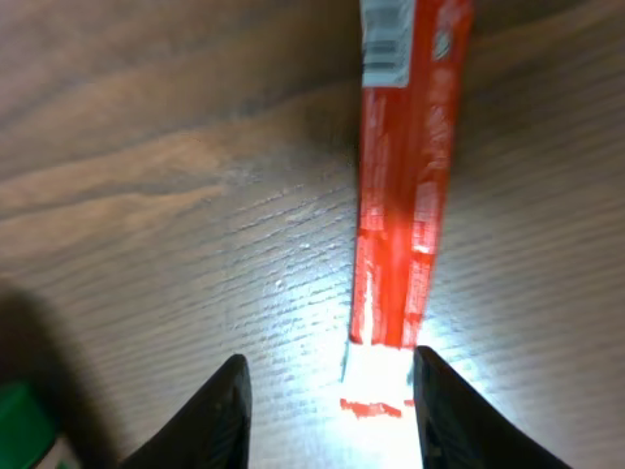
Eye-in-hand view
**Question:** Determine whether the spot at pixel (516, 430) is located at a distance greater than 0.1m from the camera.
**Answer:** No.

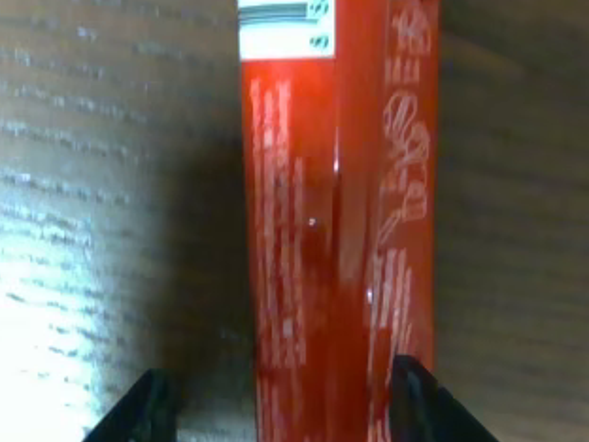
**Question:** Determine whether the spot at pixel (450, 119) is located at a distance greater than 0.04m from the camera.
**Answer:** Yes.

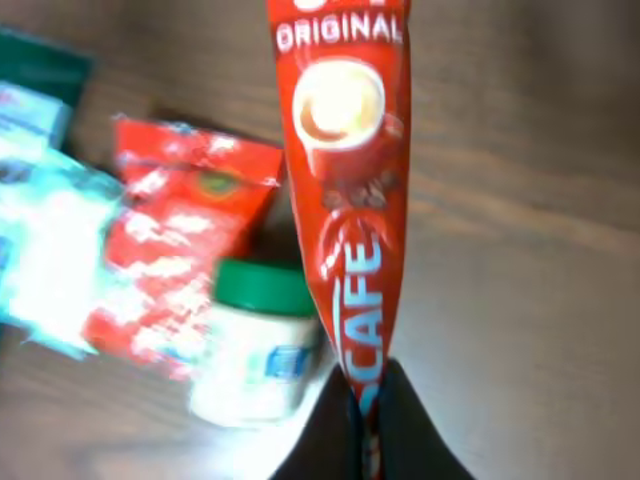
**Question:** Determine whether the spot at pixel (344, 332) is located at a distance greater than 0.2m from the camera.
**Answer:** No.

